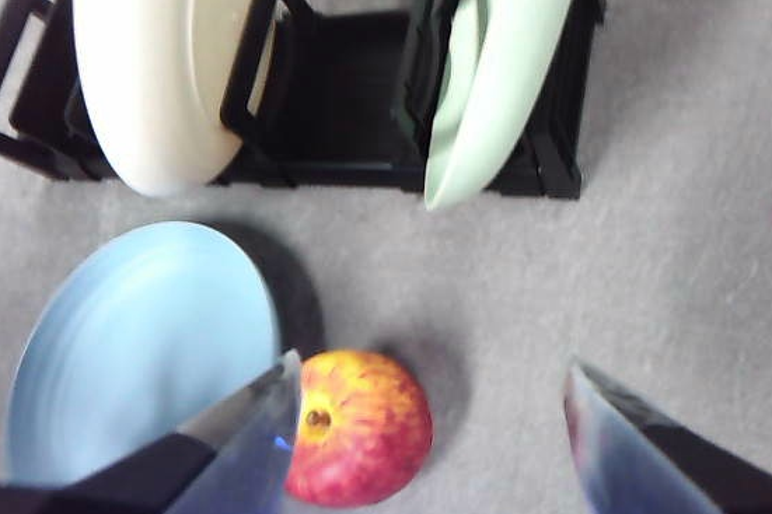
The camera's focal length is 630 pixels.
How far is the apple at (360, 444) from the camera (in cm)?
26.7
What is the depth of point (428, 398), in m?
0.33
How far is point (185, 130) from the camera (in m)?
0.30
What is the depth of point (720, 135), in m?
0.31
